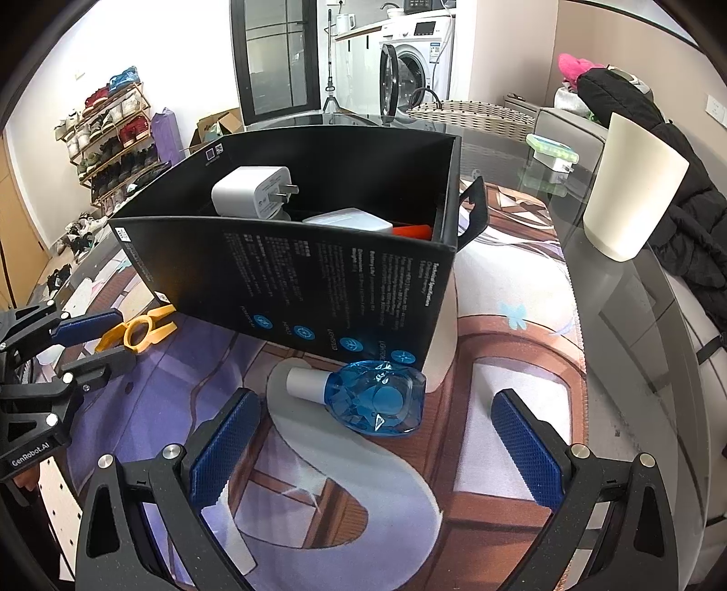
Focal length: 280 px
Between pixel (357, 200) and pixel (432, 445), the greater distance from the camera belongs to pixel (357, 200).
The depth gap between pixel (319, 476) and the farther pixel (482, 269) is seven centimetres.
From the viewpoint of this photo, pixel (207, 173) is sixteen centimetres away.
The direct distance between pixel (509, 298) and pixel (305, 258) works out to twelve centimetres.
